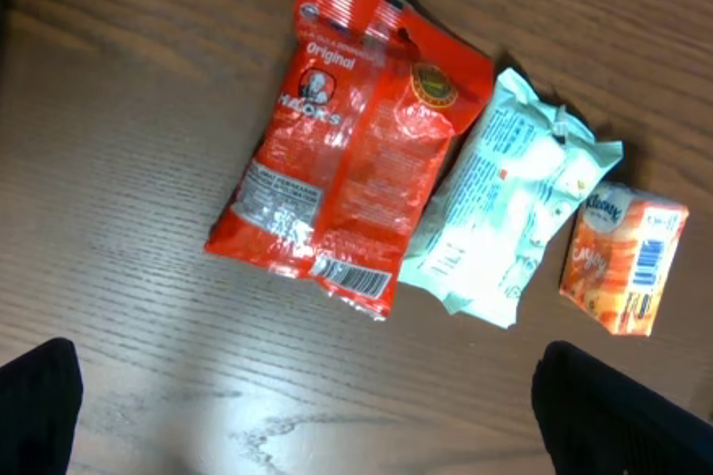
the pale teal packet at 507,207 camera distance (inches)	11.2
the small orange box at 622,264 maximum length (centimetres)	7.3
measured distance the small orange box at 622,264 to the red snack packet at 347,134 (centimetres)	16.1
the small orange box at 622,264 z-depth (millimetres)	275
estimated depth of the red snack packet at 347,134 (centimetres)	26.3
